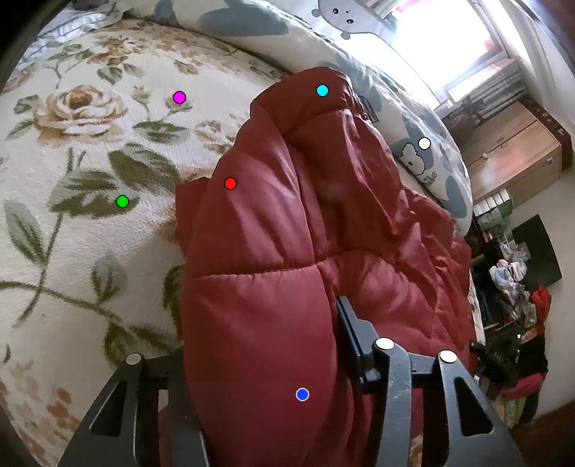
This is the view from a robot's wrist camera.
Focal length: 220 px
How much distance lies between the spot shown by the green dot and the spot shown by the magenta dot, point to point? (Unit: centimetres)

16.8

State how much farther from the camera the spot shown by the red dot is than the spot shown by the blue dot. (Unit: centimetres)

2.4

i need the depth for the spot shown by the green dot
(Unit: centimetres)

14.1

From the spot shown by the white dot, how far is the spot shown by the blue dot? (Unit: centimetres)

84.6

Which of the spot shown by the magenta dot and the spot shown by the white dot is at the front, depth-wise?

spot shown by the magenta dot

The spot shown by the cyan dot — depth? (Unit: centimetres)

13.5

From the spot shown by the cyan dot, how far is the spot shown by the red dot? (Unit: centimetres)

10.8

